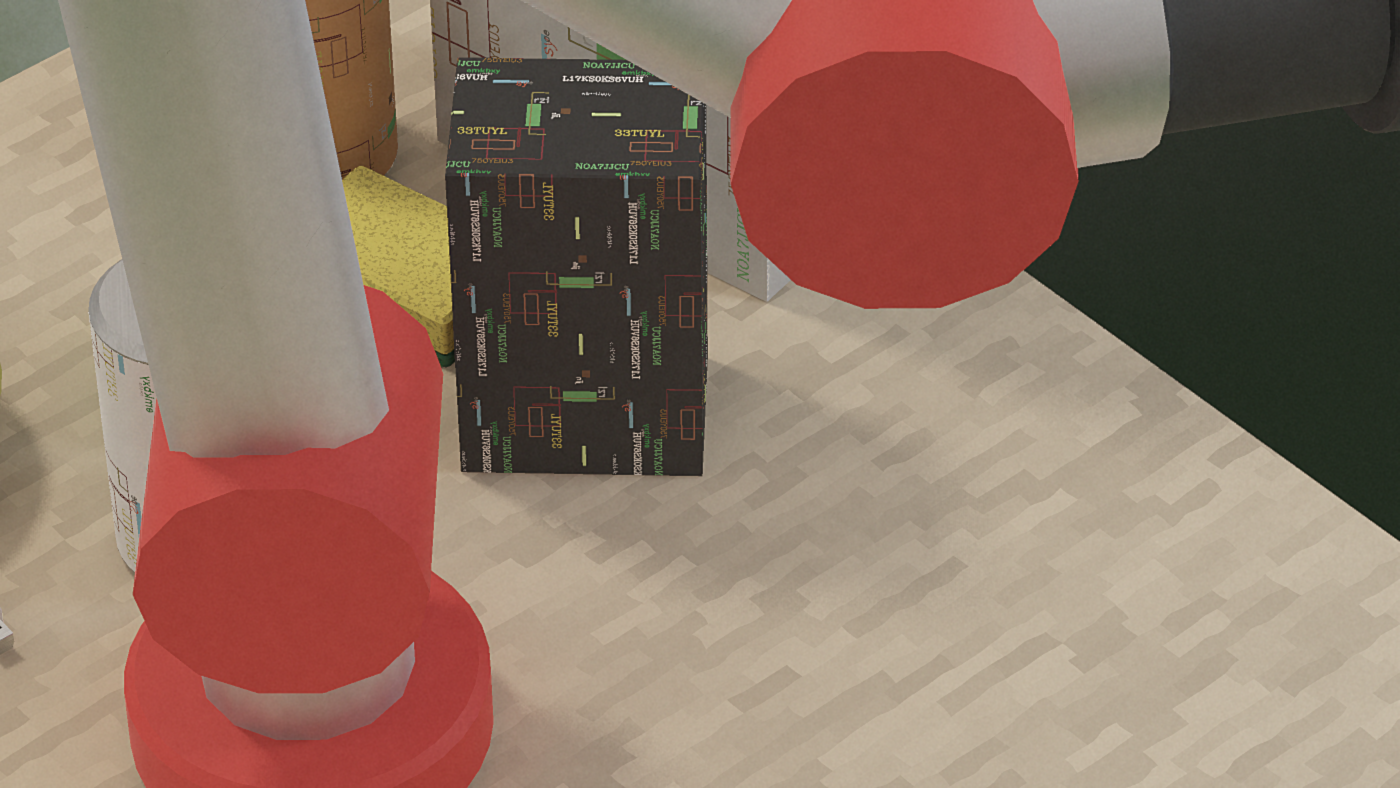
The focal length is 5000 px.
sensor-to-box near [577, 268] distance: 6 feet
the point at [639, 245] depth from viewpoint: 6 feet
farther one between the point at [1377, 339] and the point at [208, 552]: the point at [1377, 339]
